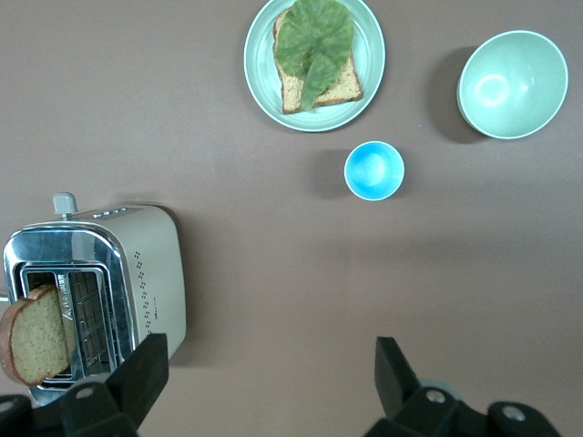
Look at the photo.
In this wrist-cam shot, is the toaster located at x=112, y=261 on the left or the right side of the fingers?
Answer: left
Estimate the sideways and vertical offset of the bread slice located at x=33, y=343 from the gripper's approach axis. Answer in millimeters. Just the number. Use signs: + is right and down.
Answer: -289, 97
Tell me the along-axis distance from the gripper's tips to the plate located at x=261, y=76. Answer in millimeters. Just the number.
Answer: 372
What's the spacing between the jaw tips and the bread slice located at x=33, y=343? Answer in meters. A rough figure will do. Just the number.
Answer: 0.38
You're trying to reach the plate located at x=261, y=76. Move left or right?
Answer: left
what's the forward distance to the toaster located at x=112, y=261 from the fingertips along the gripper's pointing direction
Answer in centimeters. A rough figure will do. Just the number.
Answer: 24
